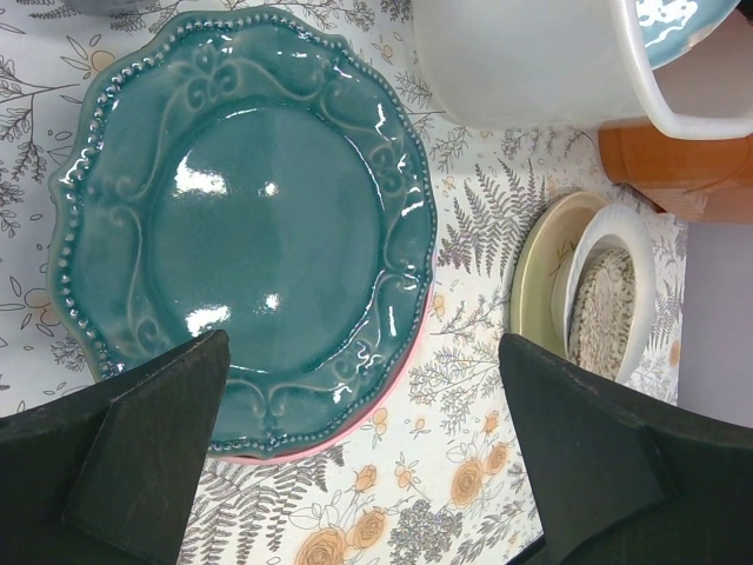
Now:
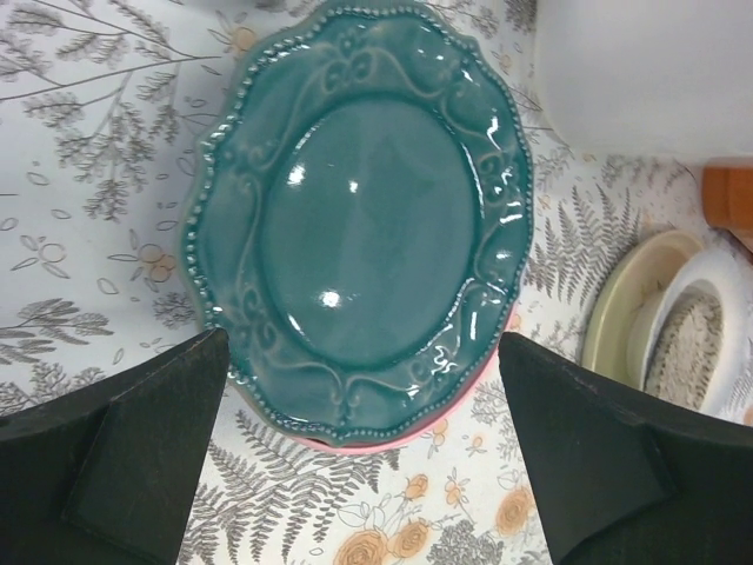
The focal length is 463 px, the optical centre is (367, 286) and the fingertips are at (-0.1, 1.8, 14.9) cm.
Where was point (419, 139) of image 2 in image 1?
[304, 142]
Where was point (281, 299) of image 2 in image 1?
[183, 324]
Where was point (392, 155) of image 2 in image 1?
[278, 163]
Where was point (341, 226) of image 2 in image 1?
[236, 241]
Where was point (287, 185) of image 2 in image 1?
[168, 209]
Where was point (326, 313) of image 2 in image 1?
[235, 329]
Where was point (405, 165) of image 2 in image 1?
[293, 170]
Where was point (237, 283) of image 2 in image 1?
[128, 317]
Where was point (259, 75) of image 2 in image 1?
[110, 104]
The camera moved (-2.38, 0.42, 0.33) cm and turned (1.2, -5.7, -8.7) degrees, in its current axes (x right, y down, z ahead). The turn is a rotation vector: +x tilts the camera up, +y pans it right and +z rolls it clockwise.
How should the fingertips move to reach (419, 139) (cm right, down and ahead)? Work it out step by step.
Same point in image 1: (304, 142)
Lens distortion: small
With the camera's turn undone = (304, 142) rotated by (-1.2, 5.7, 8.7) degrees = (372, 149)
Shift in x = 372 - 419 = -47 px
Pixels from centre = 372 - 367 = 5 px
Depth = (focal length * move right - pixels from centre * move ahead) / shift = (463 * (-2.38) - 5 * 0.33) / (-47) = (-1101.94 - 1.65) / (-47) = -1103.59 / (-47) = 23.5 cm
Right of the camera = (x - centre x) * depth / focal length = (419 - 367) * 23.5 / 463 = 2.6 cm
Down from the camera = (y - centre y) * depth / focal length = (139 - 286) * 23.5 / 463 = -7.5 cm
Offset = (right, down, depth) - fingertips = (2.6, -7.5, 23.5) - (-0.1, 1.8, 14.9) = (2.7, -9.3, 8.6) cm
Between the fingers? no
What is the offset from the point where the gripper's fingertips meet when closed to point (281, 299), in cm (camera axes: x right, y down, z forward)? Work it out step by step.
Same point in image 1: (183, 324)
Lens distortion: small
With the camera's turn undone = (183, 324) rotated by (-1.2, 5.7, 8.7) degrees = (230, 308)
Shift in x = 230 - 281 = -51 px
Pixels from centre = 230 - 367 = -137 px
Depth = (focal length * move right - pixels from centre * move ahead) / shift = (463 * (-2.38) - (-137) * 0.33) / (-51) = (-1101.94 - (-45.21)) / (-51) = -1056.73 / (-51) = 20.7 cm
Right of the camera = (x - centre x) * depth / focal length = (281 - 367) * 20.7 / 463 = -3.8 cm
Down from the camera = (y - centre y) * depth / focal length = (299 - 286) * 20.7 / 463 = 0.6 cm
Offset = (right, down, depth) - fingertips = (-3.8, 0.6, 20.7) - (-0.1, 1.8, 14.9) = (-3.7, -1.2, 5.8) cm
Between the fingers? no
